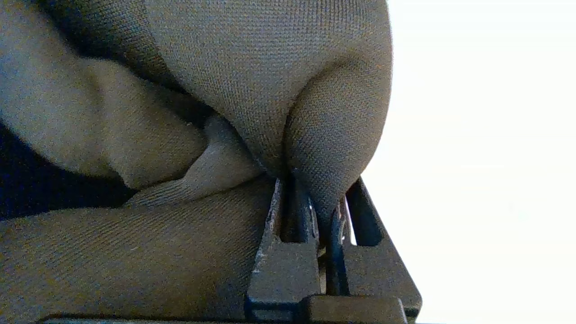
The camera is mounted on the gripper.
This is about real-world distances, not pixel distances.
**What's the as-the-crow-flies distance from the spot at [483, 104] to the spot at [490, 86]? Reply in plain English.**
Estimated: 19 millimetres.

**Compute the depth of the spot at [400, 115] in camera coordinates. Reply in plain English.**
That's 265 millimetres.

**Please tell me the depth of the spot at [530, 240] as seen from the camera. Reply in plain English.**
303 millimetres or so.

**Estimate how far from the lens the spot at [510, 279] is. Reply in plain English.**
It's 301 millimetres away.

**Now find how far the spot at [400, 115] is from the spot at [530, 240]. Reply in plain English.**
I'd say 204 millimetres.

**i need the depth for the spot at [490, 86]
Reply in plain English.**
282 millimetres, roughly.

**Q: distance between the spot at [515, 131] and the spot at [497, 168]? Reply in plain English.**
They're about 42 millimetres apart.

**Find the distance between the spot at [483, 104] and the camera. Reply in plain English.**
282 millimetres from the camera.

